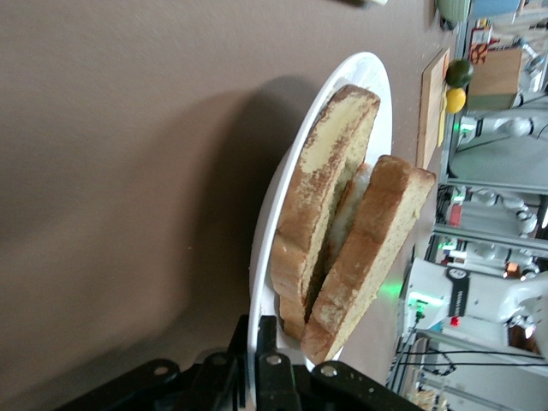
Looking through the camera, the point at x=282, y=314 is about 168 mm away.
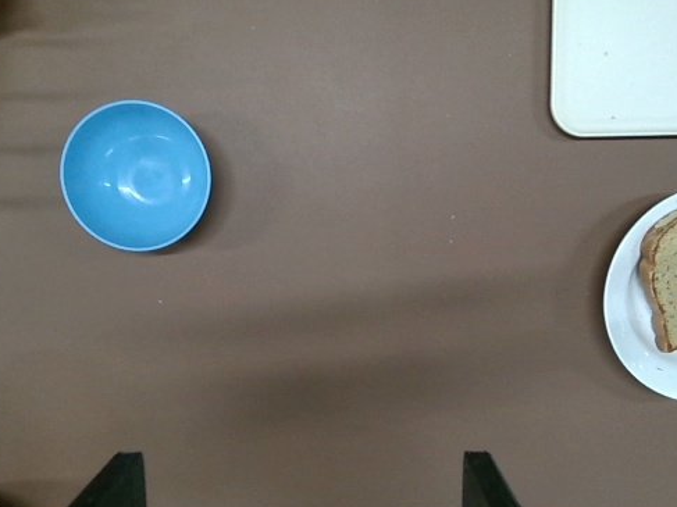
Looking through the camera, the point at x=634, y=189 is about 544 mm away.
